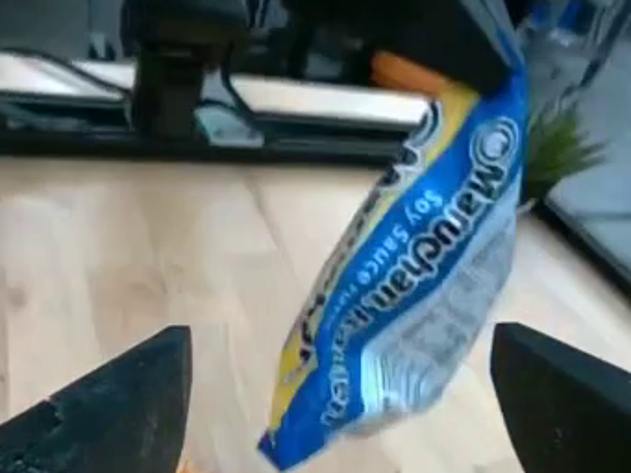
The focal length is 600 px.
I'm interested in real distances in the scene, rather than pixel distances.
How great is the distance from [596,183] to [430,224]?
3168 millimetres

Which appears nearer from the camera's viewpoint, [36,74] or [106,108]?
[106,108]

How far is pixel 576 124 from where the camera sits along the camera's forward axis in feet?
1.762

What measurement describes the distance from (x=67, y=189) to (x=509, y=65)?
0.349 metres

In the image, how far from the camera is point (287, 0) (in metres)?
0.205

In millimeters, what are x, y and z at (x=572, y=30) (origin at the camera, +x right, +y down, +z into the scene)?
(1544, -1243, 3704)

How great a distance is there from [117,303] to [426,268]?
0.245 m

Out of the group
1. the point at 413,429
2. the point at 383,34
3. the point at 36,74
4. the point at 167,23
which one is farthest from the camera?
the point at 36,74

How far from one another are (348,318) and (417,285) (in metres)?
0.020

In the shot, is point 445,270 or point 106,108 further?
point 106,108

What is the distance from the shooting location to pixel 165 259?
0.398 metres

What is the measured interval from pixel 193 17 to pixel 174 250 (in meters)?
0.164

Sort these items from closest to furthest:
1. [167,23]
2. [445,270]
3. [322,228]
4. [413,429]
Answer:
1. [445,270]
2. [413,429]
3. [167,23]
4. [322,228]

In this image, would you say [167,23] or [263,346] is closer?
[263,346]

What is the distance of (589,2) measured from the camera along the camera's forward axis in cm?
362.6

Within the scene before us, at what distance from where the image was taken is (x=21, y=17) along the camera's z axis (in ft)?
8.470

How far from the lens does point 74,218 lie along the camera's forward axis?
40.5cm

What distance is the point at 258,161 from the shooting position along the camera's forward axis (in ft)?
1.740

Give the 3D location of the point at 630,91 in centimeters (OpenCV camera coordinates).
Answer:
(233.0, -107.8, 458.1)

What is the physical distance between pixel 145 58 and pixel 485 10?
12.97 inches

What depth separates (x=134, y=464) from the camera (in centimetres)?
7.5

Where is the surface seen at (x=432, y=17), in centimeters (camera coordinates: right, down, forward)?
(3.4, -6.5, 18.0)

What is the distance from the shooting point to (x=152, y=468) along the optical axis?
8.2 centimetres
